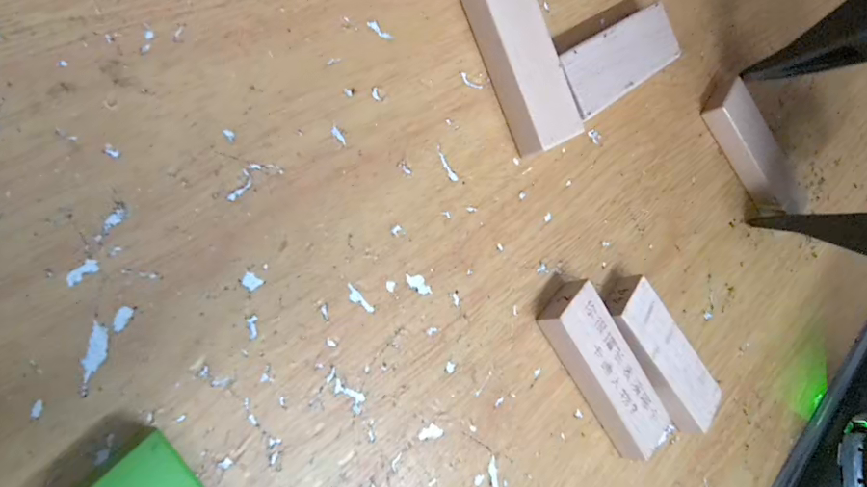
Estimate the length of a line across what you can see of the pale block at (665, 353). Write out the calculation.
Real size ≈ 8.0 cm
Endpoints: (625, 282), (709, 428)
Apparent size = sqrt((709 - 625)^2 + (428 - 282)^2) = 168 px
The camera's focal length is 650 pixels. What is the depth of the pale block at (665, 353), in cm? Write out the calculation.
Depth = focal length * real size / apparent size = 650 * 8.0 / 168 = 31.0 cm
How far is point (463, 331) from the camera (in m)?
0.247
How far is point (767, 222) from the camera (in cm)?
37.3
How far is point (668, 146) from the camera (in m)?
0.344
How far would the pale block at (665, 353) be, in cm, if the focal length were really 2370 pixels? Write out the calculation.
Depth = focal length * real size / apparent size = 2370 * 8.0 / 168 = 112.9 cm
